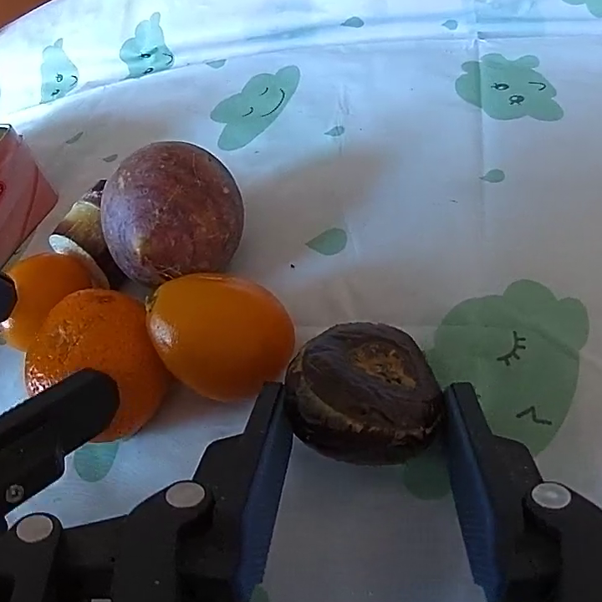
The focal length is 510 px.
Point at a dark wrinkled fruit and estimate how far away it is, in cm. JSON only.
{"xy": [363, 391], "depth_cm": 10.6}
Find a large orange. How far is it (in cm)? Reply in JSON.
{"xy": [98, 328], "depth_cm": 12.4}
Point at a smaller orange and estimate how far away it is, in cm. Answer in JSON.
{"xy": [43, 278], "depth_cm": 15.2}
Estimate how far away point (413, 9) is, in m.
0.263
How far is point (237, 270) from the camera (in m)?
0.174
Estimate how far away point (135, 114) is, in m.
0.273
